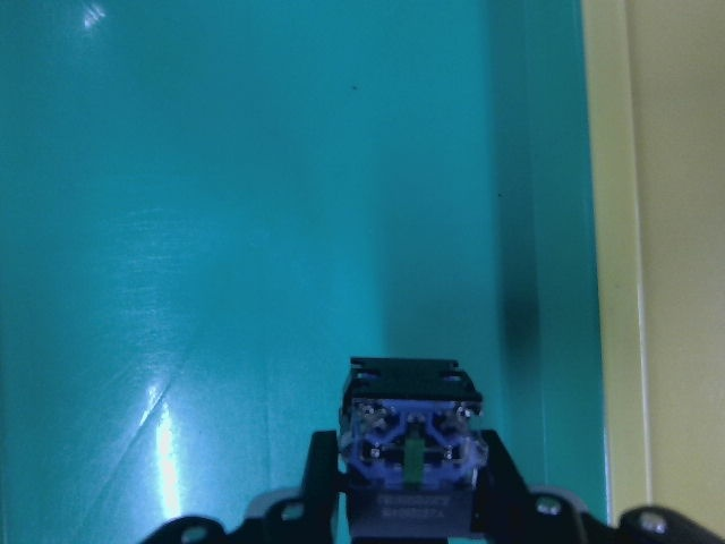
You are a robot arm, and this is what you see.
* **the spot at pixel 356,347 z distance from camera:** 203mm.
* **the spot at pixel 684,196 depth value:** 201mm.
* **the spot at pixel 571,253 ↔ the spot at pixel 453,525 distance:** 112mm.
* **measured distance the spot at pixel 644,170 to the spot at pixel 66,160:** 222mm.
